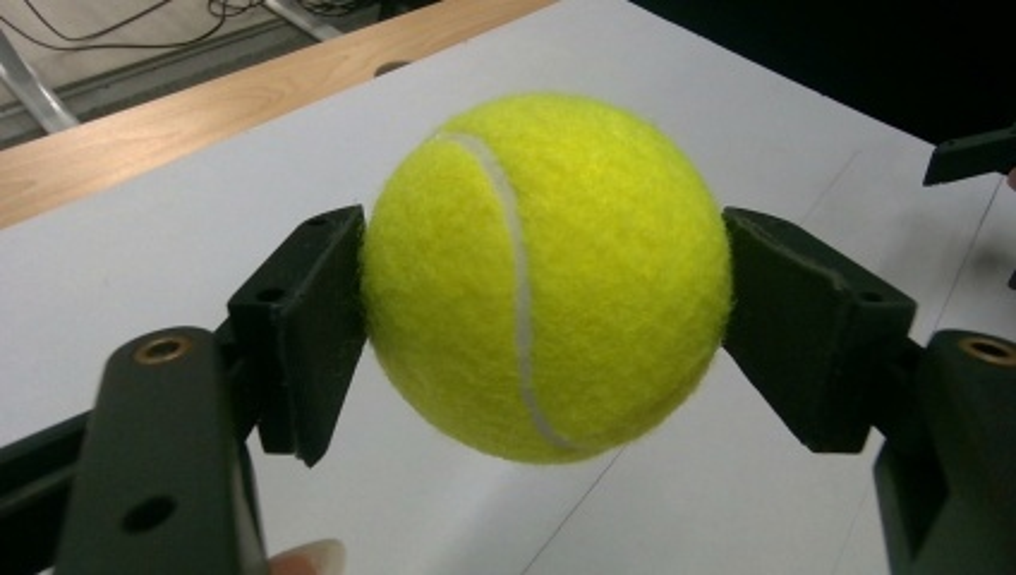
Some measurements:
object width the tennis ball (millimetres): 65
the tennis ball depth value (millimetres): 77
